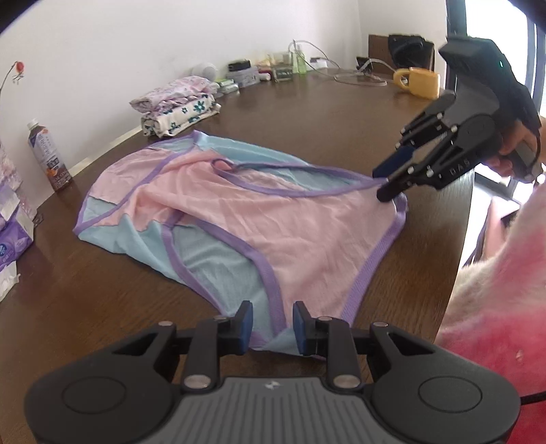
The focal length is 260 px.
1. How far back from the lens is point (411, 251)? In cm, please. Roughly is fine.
It's roughly 21 centimetres from the lens.
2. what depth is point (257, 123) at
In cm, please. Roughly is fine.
Looks like 47 centimetres.
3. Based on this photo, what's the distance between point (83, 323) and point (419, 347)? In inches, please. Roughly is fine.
Around 11 inches, point to point.
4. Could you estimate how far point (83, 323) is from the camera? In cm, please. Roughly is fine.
21 centimetres, roughly.
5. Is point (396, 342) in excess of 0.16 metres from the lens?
No
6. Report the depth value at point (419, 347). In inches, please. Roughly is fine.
It's about 3 inches away.
